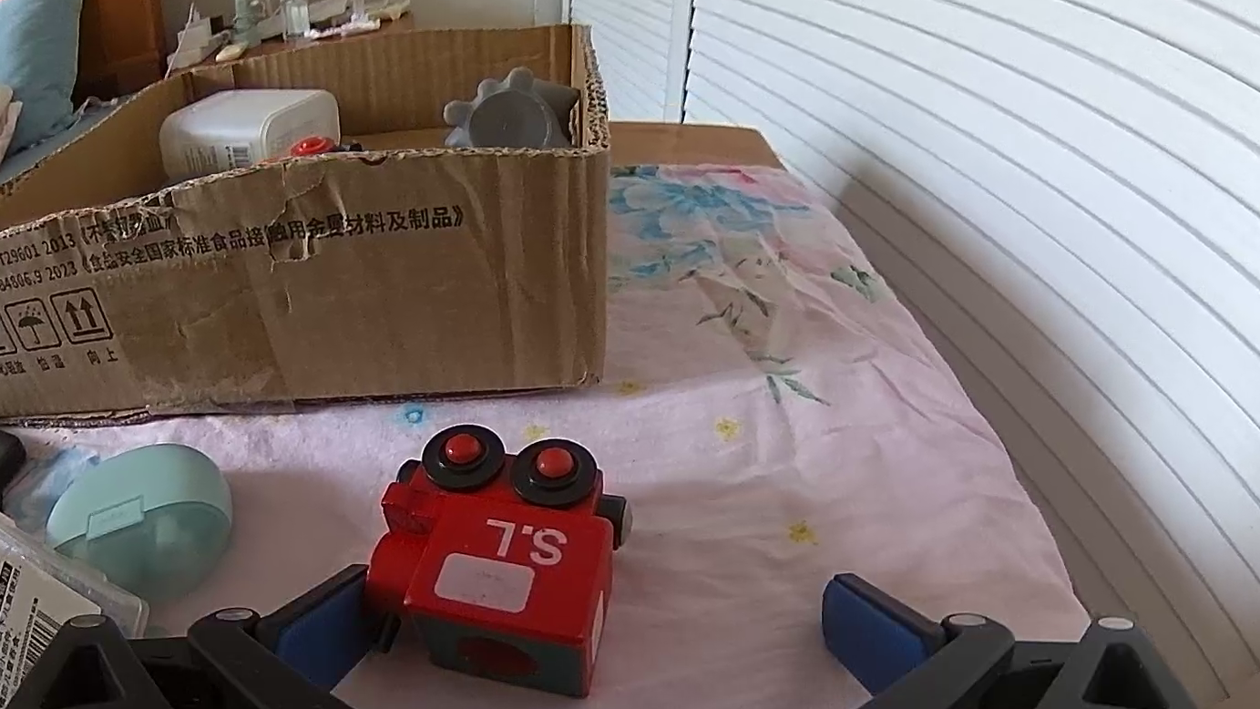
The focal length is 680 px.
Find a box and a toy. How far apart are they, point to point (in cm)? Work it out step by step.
Box: pixel (84, 290), depth: about 15.7 cm
Toy: pixel (494, 553), depth: about 12.9 cm
Offset in the image plane: about 15.1 cm
Depth offset = 15.7 - 12.9 = 2.8 cm
Straight-line distance = sqrt(offset in the image plane^2 + depth offset^2) = sqrt(15.1^2 + 2.8^2) = 15.4 cm
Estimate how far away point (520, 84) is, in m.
0.227
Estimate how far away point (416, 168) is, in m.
0.151
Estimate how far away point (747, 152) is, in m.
0.382
